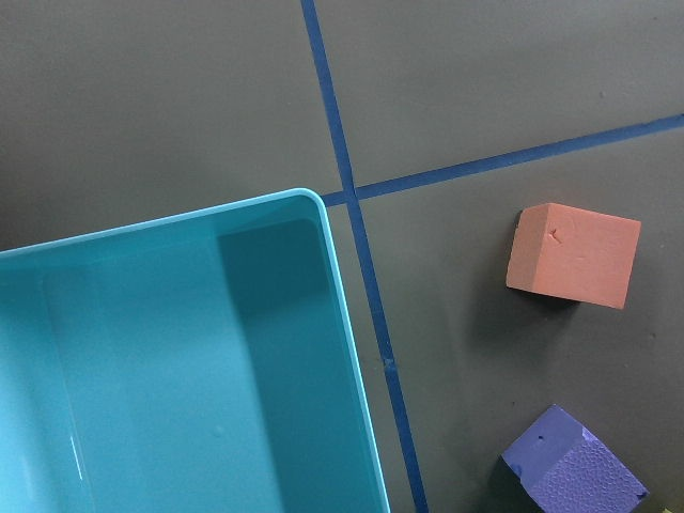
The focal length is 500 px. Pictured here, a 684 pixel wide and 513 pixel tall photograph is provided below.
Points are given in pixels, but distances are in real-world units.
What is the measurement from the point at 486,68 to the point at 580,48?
0.074 m

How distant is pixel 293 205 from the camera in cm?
32.1

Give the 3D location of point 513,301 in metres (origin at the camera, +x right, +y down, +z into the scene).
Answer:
(0.133, 0.033, 0.388)

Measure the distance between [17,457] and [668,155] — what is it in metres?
0.550

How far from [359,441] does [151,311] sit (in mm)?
192

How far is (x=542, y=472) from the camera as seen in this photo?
1.111 ft

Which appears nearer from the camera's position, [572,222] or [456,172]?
[572,222]

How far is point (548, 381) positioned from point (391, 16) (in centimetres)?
30.8

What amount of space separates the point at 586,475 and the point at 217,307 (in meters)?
0.288

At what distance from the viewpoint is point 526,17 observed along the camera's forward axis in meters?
0.382

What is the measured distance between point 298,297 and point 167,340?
0.353ft

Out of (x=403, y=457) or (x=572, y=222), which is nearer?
(x=572, y=222)

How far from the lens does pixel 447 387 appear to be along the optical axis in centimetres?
39.0

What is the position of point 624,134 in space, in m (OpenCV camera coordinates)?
(0.219, -0.097, 0.384)

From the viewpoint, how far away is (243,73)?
38.2 centimetres

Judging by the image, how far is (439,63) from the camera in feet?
1.255

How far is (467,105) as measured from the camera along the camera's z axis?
38.3 centimetres

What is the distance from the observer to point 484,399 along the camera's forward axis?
39.0cm

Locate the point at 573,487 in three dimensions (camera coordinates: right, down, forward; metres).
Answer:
(0.156, 0.154, 0.334)

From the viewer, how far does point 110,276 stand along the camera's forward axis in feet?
1.265
